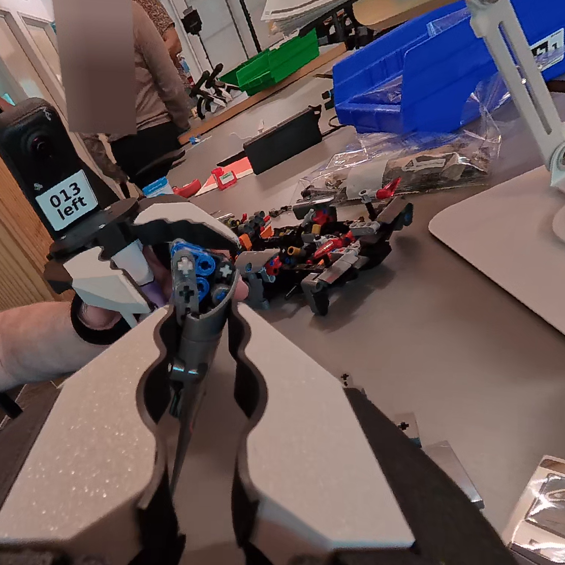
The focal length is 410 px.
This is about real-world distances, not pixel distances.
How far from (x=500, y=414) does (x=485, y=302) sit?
88mm

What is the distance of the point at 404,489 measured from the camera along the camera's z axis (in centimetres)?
7.2

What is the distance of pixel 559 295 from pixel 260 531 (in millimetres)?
245

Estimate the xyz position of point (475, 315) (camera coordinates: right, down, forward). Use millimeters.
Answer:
(110, 24, 273)

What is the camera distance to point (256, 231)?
0.415 metres

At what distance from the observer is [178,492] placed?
0.739ft

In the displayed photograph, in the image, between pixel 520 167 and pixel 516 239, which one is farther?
pixel 520 167

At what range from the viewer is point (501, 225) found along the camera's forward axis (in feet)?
1.118

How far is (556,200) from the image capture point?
1.118ft

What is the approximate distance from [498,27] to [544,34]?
0.932ft

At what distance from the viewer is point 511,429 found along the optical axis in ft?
0.657

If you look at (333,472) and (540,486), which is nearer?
(333,472)

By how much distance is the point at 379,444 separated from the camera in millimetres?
81

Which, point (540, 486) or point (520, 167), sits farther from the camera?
point (520, 167)

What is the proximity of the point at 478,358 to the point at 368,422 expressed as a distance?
0.178 m

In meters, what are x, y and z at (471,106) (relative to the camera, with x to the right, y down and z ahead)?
(0.166, -0.157, 0.458)

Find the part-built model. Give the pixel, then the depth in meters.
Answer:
(321,254), 0.310 meters

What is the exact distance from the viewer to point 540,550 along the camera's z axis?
0.154 meters
